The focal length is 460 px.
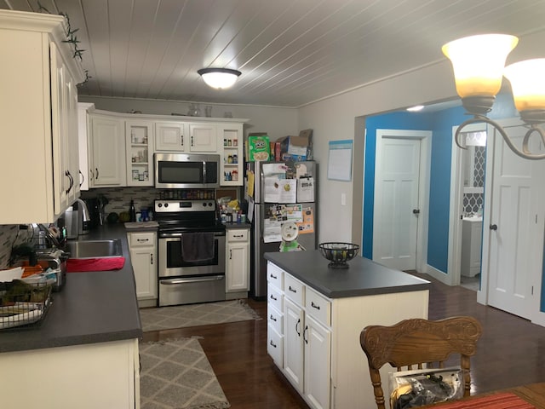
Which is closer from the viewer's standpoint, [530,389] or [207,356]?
[530,389]

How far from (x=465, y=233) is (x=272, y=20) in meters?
4.86

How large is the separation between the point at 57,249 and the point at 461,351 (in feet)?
8.36

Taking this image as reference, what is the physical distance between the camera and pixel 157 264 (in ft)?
16.1

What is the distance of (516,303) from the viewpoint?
4.71 m

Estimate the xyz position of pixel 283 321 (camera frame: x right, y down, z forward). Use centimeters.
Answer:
(8, 81, 314)

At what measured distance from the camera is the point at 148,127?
5117mm

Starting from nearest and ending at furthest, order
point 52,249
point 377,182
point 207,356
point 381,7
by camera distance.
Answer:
point 381,7 < point 52,249 < point 207,356 < point 377,182

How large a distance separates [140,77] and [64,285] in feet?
7.62

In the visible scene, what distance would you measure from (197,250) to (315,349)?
8.39 ft

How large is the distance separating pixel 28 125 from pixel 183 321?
3119mm

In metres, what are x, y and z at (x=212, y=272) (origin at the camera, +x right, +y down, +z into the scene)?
(-0.67, 0.76, 5.10)

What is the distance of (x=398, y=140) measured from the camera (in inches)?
250

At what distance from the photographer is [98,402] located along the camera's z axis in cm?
181

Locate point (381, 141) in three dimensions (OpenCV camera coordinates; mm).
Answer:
(1486, -850, 6191)

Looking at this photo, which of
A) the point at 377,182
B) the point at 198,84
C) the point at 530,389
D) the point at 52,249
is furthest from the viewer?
the point at 377,182

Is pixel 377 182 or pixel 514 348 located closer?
pixel 514 348

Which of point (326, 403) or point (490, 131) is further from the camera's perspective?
point (490, 131)

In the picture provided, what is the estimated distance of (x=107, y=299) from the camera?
7.26 feet

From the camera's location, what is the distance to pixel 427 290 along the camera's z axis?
264cm

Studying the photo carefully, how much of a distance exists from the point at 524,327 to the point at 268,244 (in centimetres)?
269

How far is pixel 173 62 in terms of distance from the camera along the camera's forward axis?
3.51 metres

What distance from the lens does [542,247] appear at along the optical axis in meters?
4.40
